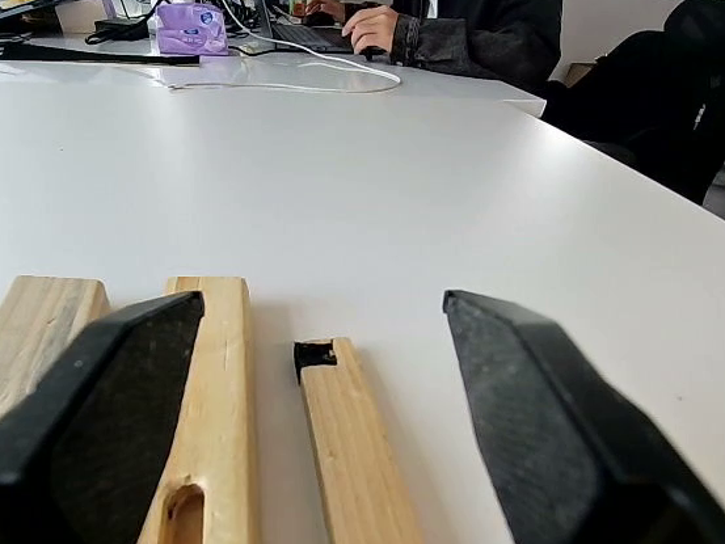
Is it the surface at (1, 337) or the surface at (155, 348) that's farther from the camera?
surface at (1, 337)
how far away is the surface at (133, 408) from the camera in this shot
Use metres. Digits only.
0.067
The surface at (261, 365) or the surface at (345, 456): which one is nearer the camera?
surface at (345, 456)
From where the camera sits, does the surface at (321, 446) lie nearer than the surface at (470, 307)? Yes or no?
no
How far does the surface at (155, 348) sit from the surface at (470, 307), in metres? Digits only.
0.066
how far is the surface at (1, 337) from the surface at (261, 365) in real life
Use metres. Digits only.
0.089
